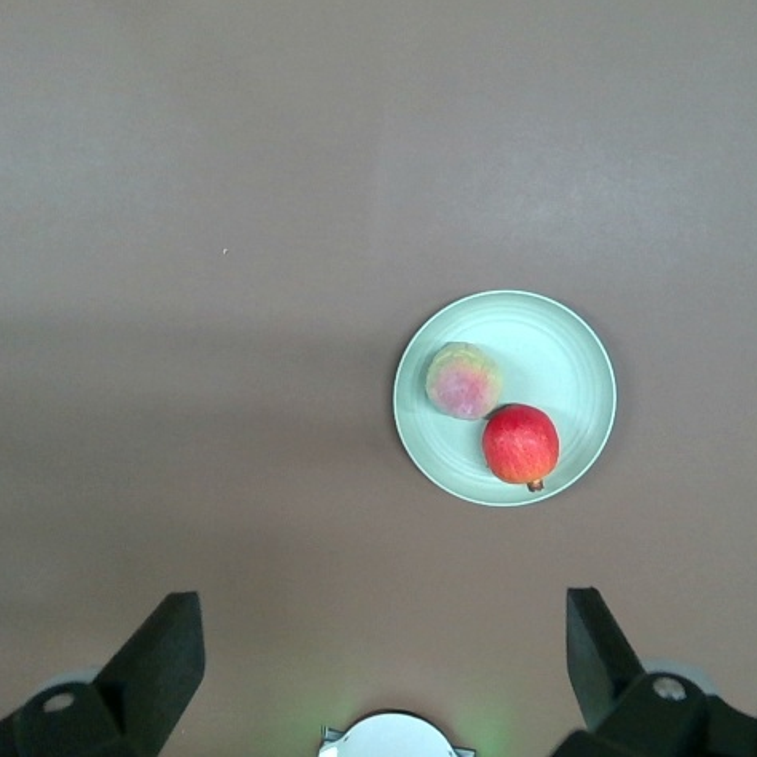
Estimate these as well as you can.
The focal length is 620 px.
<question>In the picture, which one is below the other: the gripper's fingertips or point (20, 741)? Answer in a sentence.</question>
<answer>In the picture, point (20, 741) is below the gripper's fingertips.</answer>
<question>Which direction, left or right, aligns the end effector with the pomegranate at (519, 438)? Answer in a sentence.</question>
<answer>Relative to the end effector, the pomegranate at (519, 438) falls on the right.</answer>
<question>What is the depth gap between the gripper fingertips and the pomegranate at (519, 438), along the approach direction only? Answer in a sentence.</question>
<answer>Looking down the gripper's axis, the fingertips are behind the pomegranate at (519, 438) by 429 mm.</answer>
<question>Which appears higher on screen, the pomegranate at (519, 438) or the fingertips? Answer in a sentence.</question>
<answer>The pomegranate at (519, 438) is higher in the photo.</answer>
